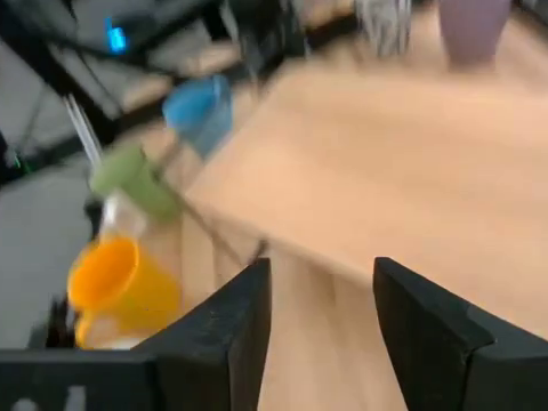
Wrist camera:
> Estimate the distance from the camera to the spot at pixel 6,31. [centimetres]
58.4 centimetres
> Along the viewing direction, how far away is the spot at pixel 283,117? [centimetres]
35.9 centimetres
> Depth check: is the spot at pixel 282,97 in front of the spot at pixel 523,51 from the camera's point of view?
yes
> What distance is the spot at pixel 470,367 from the camera at? [centimetres]
5.7 centimetres
> At what distance from the camera does the spot at pixel 322,114 appear? [centimetres]
34.1 centimetres
> Can you tell how far the spot at pixel 250,129 is from the camera? [centimetres]
36.7 centimetres
> how far the spot at pixel 283,117 from the spot at pixel 470,367
[centimetres]
32.2 centimetres
